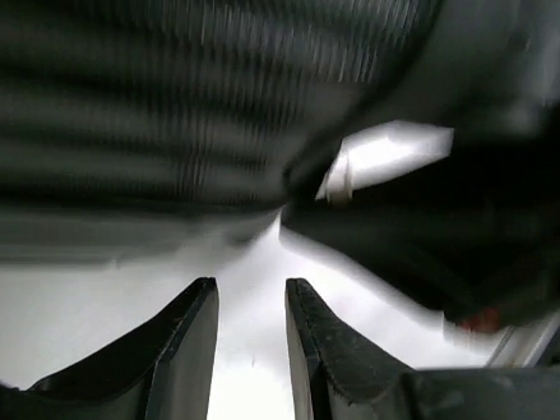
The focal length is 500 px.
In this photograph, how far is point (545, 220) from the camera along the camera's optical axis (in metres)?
0.170

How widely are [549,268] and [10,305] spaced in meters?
0.222

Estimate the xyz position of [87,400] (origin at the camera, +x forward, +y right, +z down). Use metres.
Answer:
(0.061, -0.024, 0.024)

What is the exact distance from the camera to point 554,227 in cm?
17.2

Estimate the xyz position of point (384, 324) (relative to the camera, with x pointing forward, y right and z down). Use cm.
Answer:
(34.3, 7.2, 7.9)

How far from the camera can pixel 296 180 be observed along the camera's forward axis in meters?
0.184

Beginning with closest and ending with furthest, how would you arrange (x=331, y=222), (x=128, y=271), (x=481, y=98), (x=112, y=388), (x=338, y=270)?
(x=112, y=388), (x=481, y=98), (x=331, y=222), (x=128, y=271), (x=338, y=270)

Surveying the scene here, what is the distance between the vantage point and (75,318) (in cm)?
23.2

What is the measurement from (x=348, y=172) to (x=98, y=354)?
0.940ft

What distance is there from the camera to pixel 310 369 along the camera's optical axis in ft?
0.261

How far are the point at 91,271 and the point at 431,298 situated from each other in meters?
0.161

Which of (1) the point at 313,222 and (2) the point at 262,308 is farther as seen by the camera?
(2) the point at 262,308

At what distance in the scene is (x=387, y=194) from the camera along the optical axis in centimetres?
19.5

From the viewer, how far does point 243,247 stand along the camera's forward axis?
29.6 centimetres

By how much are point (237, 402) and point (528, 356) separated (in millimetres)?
286

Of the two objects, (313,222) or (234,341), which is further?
(234,341)

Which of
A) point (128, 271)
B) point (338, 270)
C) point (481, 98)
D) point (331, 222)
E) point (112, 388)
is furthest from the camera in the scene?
point (338, 270)

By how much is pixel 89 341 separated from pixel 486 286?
17.9 centimetres

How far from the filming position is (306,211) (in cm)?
20.1

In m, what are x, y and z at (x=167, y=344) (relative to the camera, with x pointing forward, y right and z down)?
(0.091, -0.021, 0.025)

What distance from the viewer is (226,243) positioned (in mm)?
289

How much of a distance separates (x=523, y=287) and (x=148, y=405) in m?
0.163

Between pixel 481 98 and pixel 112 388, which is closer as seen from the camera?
pixel 112 388
